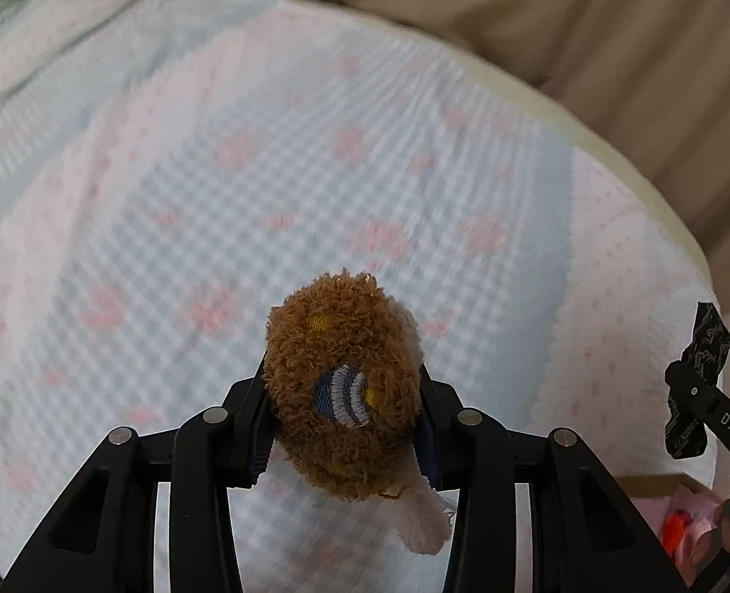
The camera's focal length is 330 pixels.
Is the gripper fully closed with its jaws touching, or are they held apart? Held apart, around an object
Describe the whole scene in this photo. A black two-jaw gripper holds a fuzzy brown plush toy above a pale fabric with blue checks, pink flowers and patchwork-like strips. Brown draped material is at the upper right. At the right edge there is a dark patterned item by another black mechanical part, and below it part of an open box with pink and red contents.
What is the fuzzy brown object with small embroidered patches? A plush toy
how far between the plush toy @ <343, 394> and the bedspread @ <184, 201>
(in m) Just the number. 0.255
